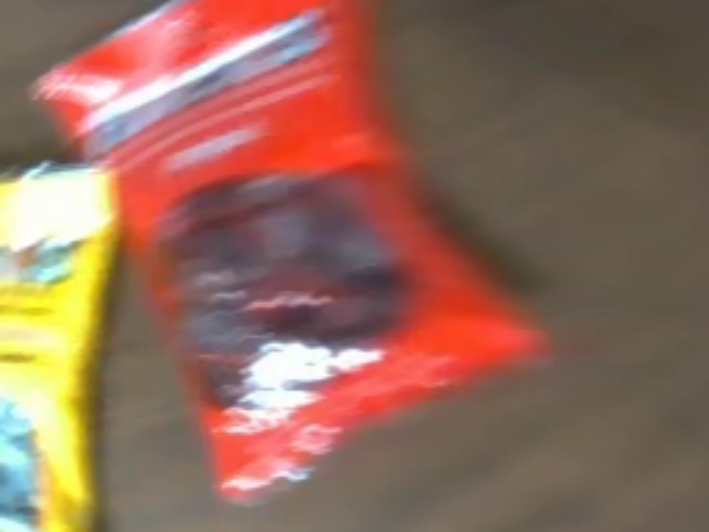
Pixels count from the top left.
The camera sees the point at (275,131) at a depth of 30.1 cm.
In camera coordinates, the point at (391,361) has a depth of 28.4 cm.
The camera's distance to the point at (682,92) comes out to 32.8 cm.
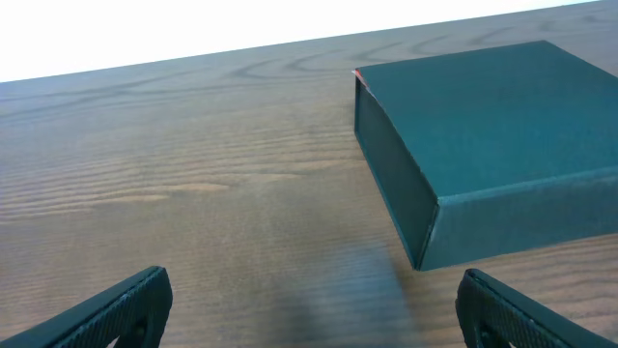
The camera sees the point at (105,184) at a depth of 33.9 cm.
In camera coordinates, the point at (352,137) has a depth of 36.3 cm.
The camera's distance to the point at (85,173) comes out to 35.3 cm.
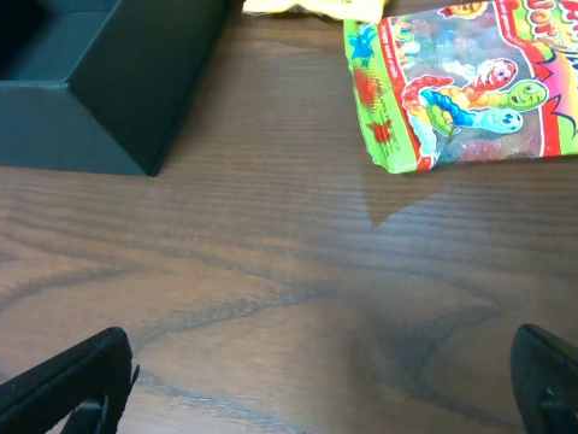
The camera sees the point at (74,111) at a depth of 20.9 cm.
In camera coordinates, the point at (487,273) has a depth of 18.1 cm.
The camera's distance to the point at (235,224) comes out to 22.6 cm.
